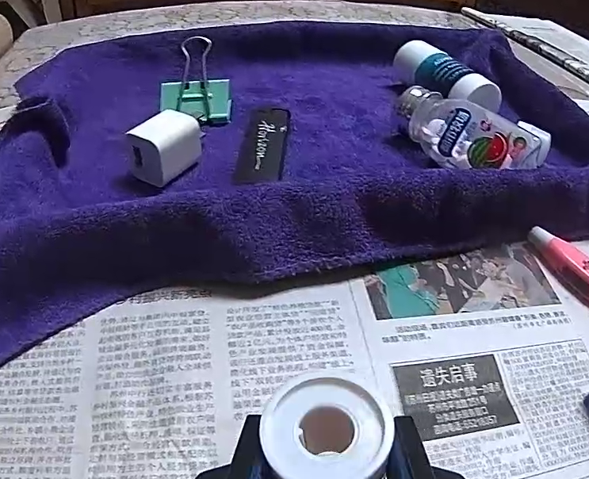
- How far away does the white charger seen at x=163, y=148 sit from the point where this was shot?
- Approximately 22.0 cm
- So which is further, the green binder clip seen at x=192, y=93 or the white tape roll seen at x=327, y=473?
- The green binder clip
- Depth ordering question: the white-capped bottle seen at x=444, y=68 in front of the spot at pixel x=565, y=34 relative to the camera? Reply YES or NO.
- YES
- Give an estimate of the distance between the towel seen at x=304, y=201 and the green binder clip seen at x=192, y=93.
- Approximately 13.7 cm
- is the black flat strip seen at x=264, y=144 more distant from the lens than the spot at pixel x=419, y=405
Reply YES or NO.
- YES
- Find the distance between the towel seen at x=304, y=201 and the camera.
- Approximately 18.1 cm
